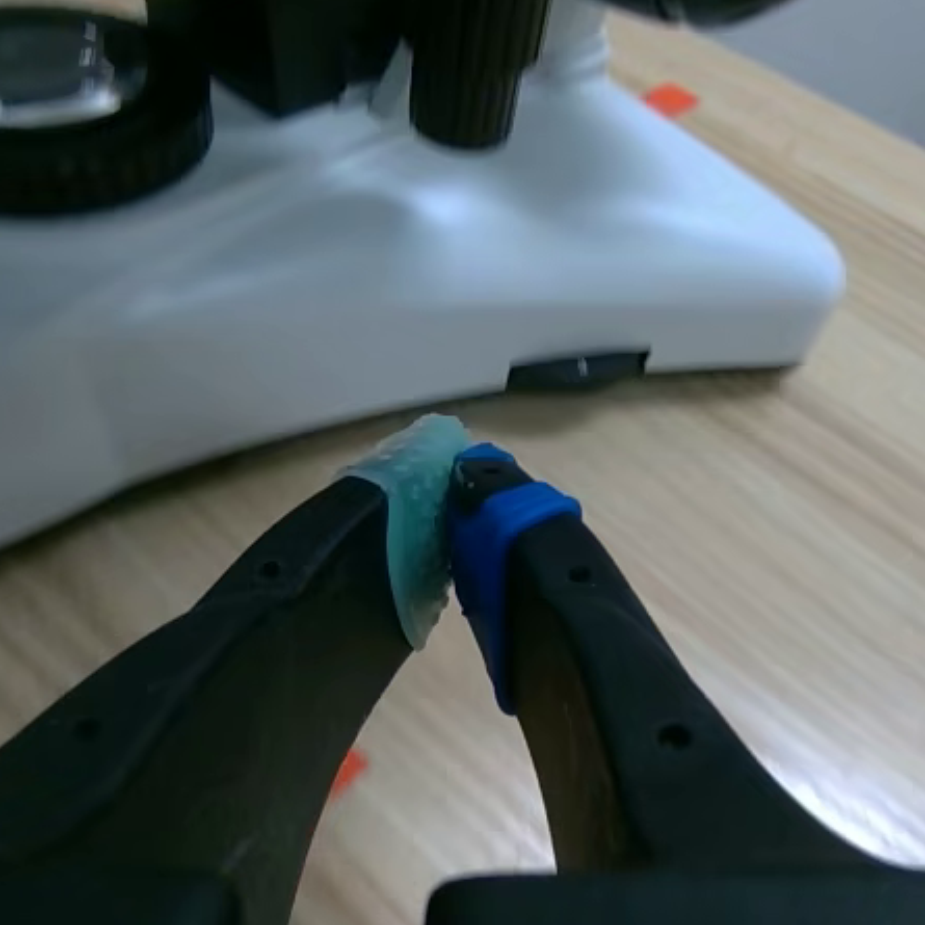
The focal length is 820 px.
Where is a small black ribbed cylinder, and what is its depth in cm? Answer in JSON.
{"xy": [479, 17], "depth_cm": 14.3}
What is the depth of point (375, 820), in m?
0.164
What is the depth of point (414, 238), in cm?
19.1
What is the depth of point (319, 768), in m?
0.097
